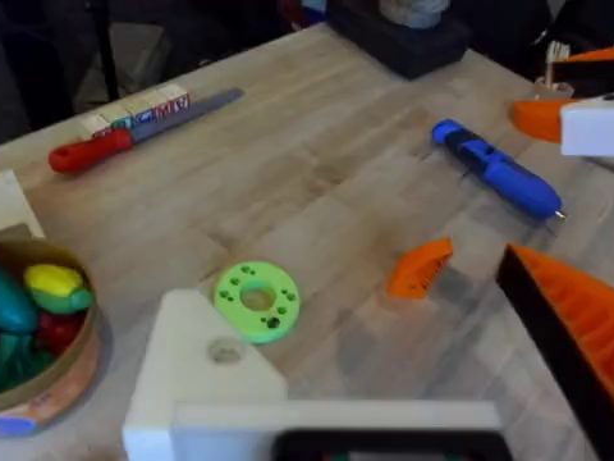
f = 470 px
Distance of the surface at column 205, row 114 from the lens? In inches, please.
about 26.7 inches

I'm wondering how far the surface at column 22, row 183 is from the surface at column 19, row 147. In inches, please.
about 2.6 inches

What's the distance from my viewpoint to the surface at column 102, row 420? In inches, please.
about 15.4 inches

